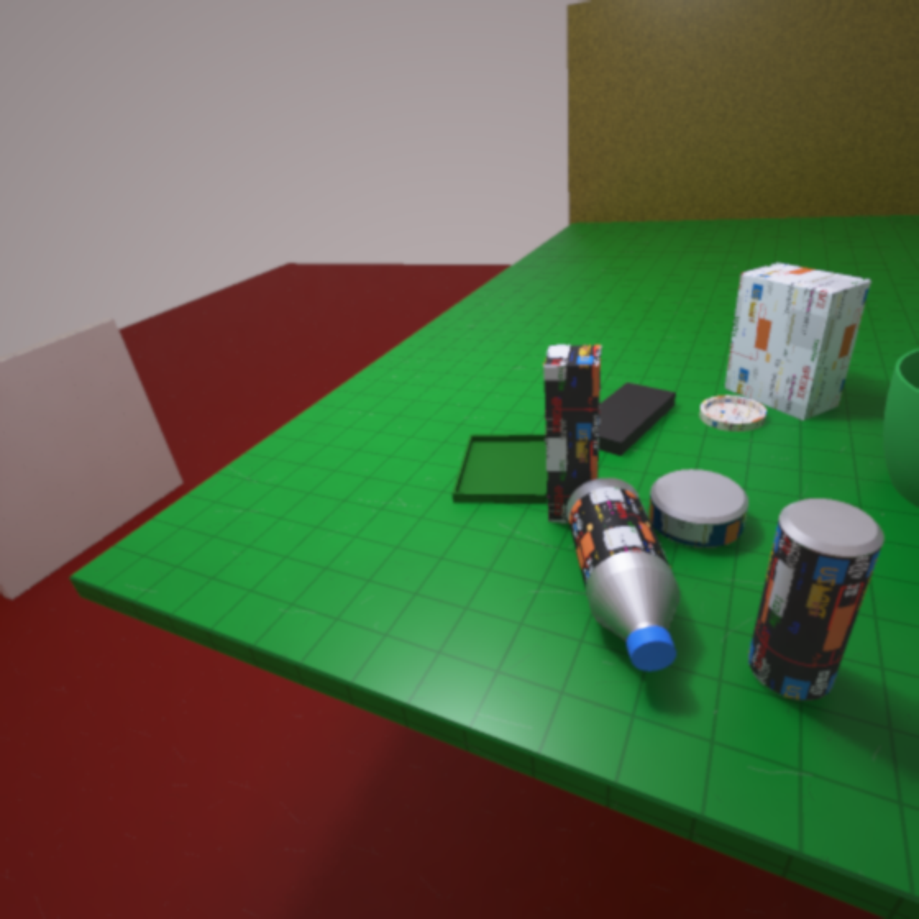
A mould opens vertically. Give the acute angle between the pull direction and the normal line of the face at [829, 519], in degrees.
0°
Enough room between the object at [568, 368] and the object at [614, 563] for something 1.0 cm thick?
Yes
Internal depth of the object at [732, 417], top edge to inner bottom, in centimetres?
0.8 cm
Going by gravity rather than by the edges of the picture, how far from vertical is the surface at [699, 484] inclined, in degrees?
90°
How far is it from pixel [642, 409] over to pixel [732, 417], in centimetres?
11.0 cm
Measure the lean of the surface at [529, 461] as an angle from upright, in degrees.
90°
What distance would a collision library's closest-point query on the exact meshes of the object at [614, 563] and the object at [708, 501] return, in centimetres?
1.6 cm
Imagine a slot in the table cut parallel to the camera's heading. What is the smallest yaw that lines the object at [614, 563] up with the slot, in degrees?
4°
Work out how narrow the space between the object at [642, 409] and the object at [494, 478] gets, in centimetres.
2.2 cm
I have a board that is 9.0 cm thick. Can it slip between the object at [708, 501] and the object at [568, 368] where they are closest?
No
